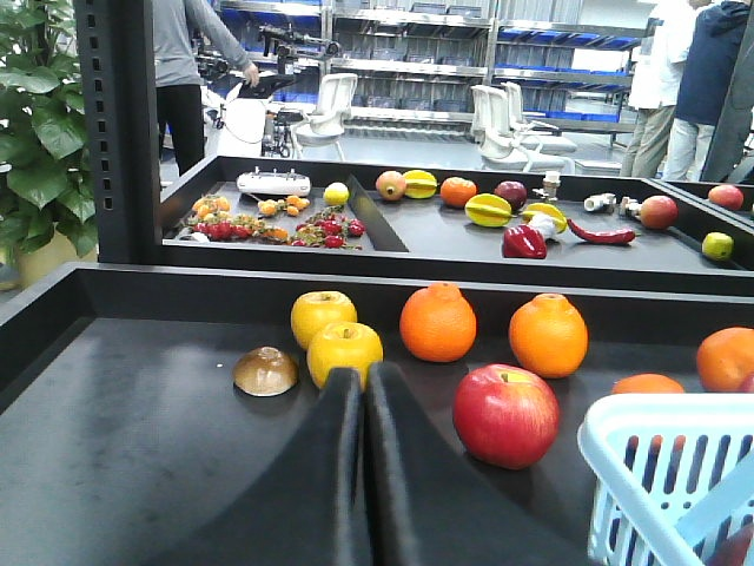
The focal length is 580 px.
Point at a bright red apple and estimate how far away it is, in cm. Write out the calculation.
Location: (507, 412)
Endpoints: (454, 403), (558, 429)
Size in the image = √((558 - 454)² + (429 - 403)²) = 107 px
Actual size ≈ 9.1 cm
Distance = focal length · actual size / size in the image = 580 · 9.1 / 107 = 49.3 cm
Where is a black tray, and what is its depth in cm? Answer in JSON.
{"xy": [134, 448], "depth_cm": 52.1}
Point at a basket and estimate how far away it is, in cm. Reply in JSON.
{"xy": [672, 456], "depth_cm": 39.9}
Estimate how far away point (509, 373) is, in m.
0.545
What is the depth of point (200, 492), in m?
0.478
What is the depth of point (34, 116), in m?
1.805
